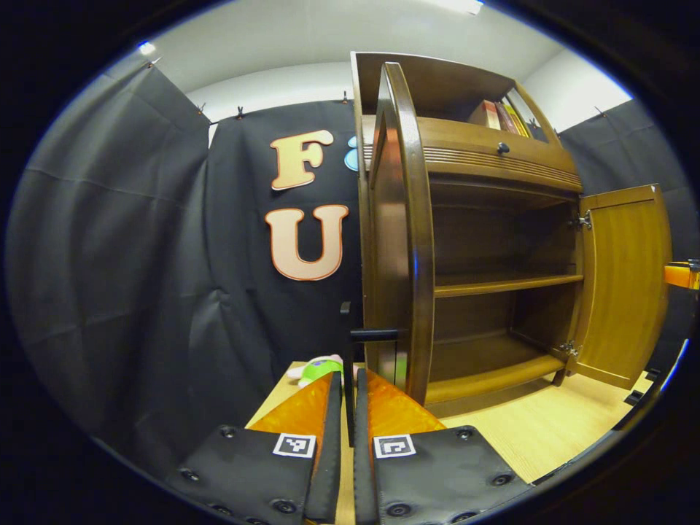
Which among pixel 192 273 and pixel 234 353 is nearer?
pixel 192 273

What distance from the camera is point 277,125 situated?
0.922m

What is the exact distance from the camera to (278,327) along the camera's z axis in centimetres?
93.1

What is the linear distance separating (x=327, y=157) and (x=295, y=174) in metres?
0.152

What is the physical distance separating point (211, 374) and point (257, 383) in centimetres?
25.1

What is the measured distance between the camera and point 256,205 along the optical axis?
2.956ft

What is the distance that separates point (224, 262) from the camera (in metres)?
0.842

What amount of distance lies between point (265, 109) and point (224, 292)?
3.626ft

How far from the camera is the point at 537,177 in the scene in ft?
1.146

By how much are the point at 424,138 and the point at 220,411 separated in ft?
3.840

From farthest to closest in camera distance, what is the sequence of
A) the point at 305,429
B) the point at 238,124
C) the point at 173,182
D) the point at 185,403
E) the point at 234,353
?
the point at 238,124
the point at 234,353
the point at 173,182
the point at 185,403
the point at 305,429

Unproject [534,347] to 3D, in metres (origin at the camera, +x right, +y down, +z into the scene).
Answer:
(0.616, 0.319, 0.549)

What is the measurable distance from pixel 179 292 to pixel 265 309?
382 mm

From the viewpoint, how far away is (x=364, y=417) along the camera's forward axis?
0.078m

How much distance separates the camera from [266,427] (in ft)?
0.222

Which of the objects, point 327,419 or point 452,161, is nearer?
point 327,419

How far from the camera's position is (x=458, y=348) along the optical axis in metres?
0.675

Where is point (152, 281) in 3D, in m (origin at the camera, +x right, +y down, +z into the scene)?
(-0.616, 0.065, 0.533)

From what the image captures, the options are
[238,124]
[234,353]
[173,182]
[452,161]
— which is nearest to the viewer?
[452,161]

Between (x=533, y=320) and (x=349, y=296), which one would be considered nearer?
(x=533, y=320)

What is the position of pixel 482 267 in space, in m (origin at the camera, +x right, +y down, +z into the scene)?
(0.441, 0.019, 0.689)

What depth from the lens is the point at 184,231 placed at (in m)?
0.700

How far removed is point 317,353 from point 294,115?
50.93 inches
